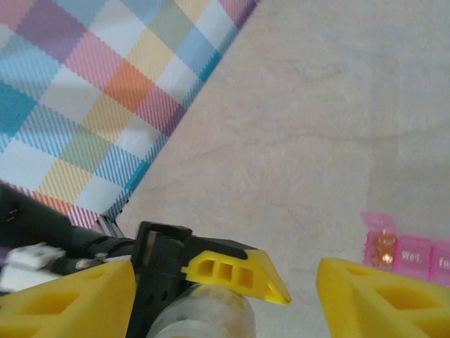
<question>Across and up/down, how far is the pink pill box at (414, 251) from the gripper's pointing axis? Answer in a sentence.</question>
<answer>You'd move 0.18 m right and 0.11 m down.</answer>
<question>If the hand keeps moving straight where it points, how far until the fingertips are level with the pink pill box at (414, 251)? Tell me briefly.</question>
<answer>Around 0.13 m forward.</answer>
